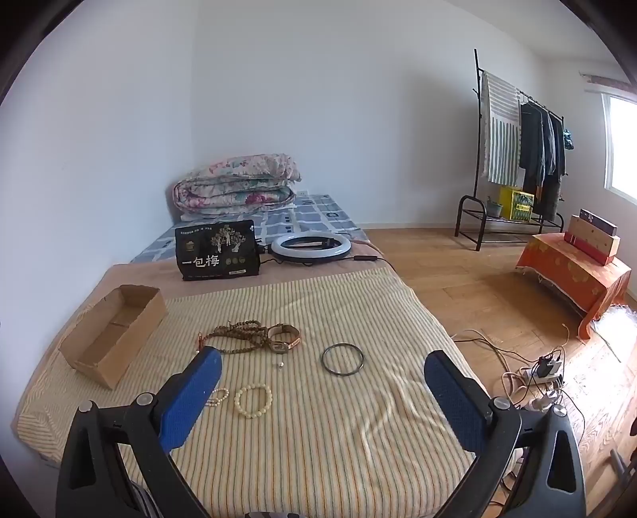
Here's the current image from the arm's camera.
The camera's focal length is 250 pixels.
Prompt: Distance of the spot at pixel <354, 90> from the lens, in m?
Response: 1.44 m.

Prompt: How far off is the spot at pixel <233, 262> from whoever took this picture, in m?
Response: 0.63 m.

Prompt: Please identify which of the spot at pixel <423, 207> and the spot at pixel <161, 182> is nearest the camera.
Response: The spot at pixel <161, 182>.

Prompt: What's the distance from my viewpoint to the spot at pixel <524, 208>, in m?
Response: 1.55 m.

